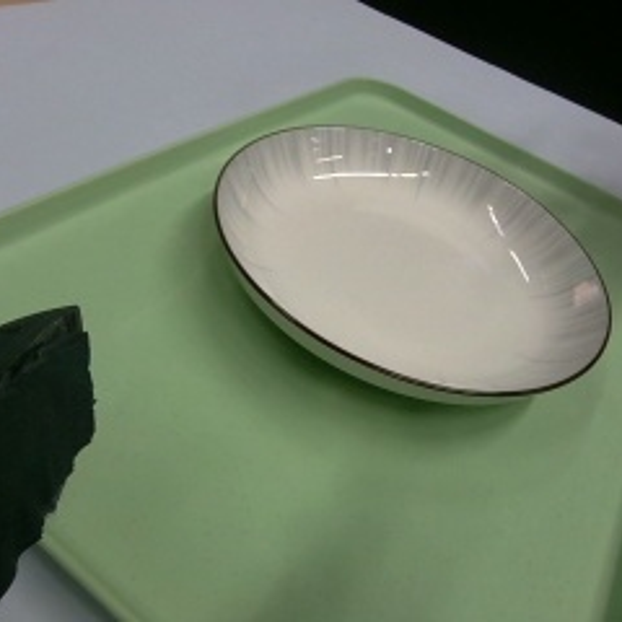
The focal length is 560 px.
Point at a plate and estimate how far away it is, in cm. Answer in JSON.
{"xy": [410, 260], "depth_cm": 28.7}
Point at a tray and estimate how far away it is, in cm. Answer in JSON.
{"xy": [213, 493], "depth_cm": 17.7}
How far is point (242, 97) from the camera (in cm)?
38.1
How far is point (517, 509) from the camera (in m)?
0.201
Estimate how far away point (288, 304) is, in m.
0.238
